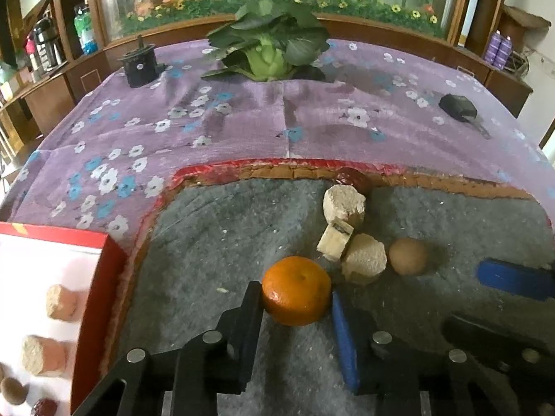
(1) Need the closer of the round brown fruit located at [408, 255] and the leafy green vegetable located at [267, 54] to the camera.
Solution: The round brown fruit.
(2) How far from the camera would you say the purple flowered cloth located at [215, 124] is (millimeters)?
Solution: 236 mm.
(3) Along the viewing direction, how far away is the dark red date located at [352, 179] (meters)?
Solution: 0.169 m.
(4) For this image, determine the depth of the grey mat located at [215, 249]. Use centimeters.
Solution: 15.2 cm.
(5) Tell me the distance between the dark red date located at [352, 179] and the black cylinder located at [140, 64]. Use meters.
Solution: 0.389 m.
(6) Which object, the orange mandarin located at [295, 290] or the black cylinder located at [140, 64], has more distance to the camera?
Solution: The black cylinder.
